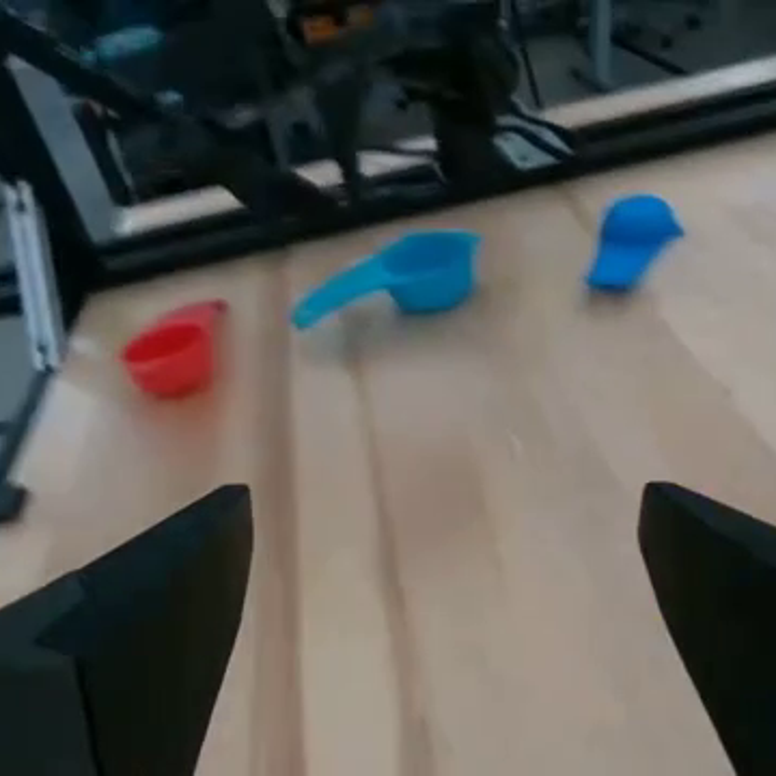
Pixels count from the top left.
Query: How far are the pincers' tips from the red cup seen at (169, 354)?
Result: The red cup seen at (169, 354) is 39.7 cm away.
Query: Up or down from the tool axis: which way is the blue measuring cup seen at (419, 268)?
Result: In the gripper's frame, pointing straight at the blue measuring cup seen at (419, 268) requires the gripper to move down.
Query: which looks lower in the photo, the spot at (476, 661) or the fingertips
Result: In the photo, the spot at (476, 661) appears lower than the fingertips.
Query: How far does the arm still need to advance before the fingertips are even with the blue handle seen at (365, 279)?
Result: Close to 37.5 cm.
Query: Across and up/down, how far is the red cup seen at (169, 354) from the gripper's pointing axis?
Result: The sideways and vertical offset from the gripper's axis to the red cup seen at (169, 354) is 15.2 cm to the left and 8.7 cm down.
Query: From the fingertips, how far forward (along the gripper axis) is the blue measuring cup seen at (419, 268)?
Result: About 39.4 cm.
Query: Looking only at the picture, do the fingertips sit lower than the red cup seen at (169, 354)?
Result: Yes.
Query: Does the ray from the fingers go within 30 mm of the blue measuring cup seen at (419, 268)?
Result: no
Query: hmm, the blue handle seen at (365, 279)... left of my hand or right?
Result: Confirmed: left.
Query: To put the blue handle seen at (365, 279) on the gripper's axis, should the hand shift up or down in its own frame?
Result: In the tool frame, pointing straight at the blue handle seen at (365, 279) requires the gripper to move down.
